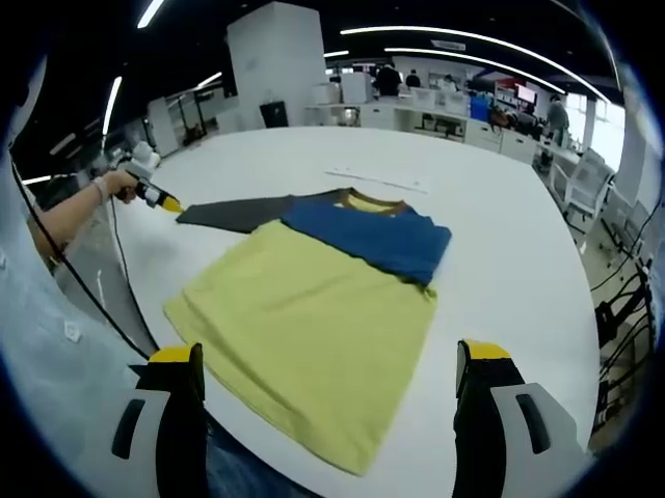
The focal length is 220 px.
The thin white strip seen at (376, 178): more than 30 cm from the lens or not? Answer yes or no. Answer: yes
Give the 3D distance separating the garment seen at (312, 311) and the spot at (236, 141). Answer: About 132.3 cm apart.
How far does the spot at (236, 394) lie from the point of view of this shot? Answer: 19.5 cm or so.
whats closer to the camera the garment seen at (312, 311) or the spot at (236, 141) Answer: It looks like the garment seen at (312, 311) is nearer.
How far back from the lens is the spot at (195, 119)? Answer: Close to 430.4 cm.
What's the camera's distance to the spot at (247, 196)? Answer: 54.5 cm, roughly.
